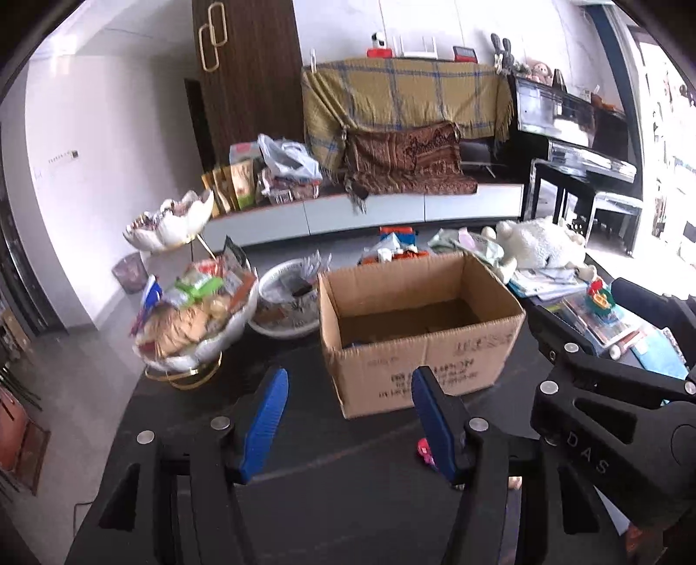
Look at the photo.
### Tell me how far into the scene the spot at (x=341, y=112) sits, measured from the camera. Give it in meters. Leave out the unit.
1.21

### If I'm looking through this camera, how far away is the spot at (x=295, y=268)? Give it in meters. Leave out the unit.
0.58

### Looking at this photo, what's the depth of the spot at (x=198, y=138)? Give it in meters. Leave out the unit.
2.77

